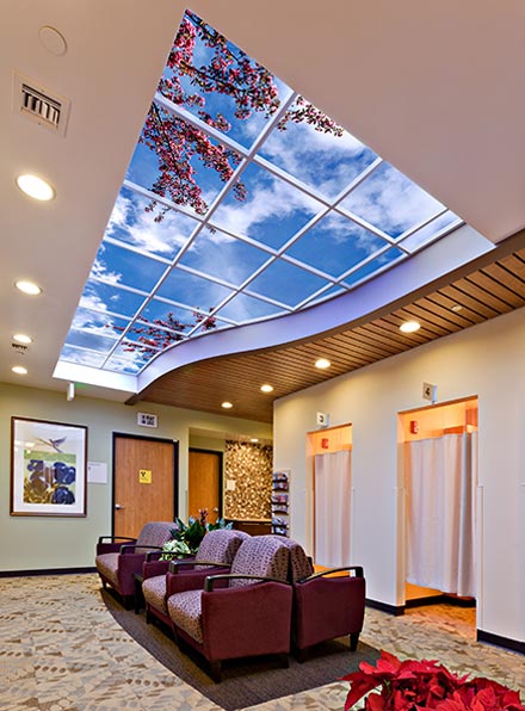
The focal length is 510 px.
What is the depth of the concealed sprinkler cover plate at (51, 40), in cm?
195.1
